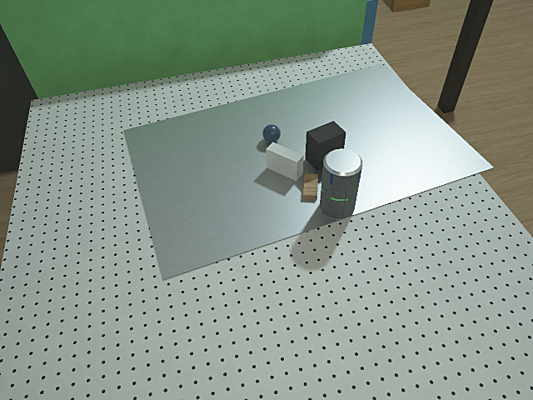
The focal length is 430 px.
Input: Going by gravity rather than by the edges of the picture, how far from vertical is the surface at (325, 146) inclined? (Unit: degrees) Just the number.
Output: 1
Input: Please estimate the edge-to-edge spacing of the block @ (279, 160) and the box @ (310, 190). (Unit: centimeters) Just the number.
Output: 0.7
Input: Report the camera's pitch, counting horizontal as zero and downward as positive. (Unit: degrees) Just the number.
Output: 48
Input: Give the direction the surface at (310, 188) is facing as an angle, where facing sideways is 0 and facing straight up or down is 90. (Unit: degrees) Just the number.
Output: 90
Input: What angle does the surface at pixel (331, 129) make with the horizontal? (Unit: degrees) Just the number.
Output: 0
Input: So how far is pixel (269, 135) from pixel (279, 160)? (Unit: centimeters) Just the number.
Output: 8.8
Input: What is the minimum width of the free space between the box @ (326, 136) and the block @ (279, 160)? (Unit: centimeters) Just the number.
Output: 2.8
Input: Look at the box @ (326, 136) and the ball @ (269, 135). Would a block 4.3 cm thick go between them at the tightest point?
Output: yep
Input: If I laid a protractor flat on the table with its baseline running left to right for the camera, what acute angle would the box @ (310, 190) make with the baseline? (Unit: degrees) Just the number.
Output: 84
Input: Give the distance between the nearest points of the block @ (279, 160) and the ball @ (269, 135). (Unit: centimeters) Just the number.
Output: 4.5
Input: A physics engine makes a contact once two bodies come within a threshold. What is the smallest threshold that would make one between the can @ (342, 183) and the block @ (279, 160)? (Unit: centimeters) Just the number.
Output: 6.9
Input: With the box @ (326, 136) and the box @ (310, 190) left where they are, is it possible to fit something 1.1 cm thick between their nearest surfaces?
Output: yep
